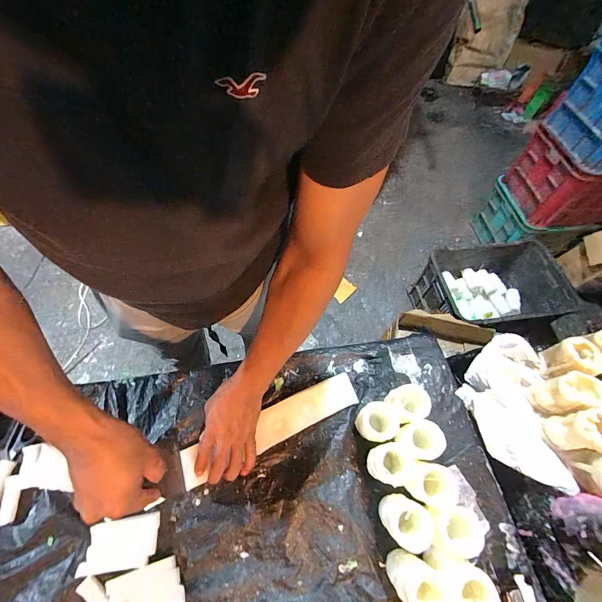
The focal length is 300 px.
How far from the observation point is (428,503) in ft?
1.29

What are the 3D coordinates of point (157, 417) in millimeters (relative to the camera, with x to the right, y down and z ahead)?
(-255, 208, 534)

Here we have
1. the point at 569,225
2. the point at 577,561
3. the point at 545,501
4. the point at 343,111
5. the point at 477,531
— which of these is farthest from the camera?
the point at 569,225

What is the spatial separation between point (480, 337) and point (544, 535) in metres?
0.72

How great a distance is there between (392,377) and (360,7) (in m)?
0.54

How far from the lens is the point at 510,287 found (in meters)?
1.48

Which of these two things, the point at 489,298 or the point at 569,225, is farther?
the point at 569,225

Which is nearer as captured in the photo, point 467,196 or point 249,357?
point 249,357

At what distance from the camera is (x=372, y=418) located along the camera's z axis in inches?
17.48

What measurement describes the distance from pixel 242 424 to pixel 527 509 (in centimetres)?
49.4

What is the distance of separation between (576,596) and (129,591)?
63.1cm

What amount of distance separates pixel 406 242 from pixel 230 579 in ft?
5.60

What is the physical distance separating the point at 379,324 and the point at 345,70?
1.36 meters

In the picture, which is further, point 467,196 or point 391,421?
point 467,196

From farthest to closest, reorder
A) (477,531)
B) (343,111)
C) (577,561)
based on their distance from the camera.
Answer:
(577,561)
(477,531)
(343,111)

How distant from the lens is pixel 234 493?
48.5 cm

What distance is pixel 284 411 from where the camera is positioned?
53.4 cm

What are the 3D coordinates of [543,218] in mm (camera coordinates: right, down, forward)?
(1341, -456, 1660)

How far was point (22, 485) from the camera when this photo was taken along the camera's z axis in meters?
0.47

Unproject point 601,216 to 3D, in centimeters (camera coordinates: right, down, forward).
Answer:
(182.3, -51.2, 182.1)

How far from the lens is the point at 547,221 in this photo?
1.64 m

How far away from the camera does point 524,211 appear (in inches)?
57.79

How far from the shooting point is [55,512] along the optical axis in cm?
46.5
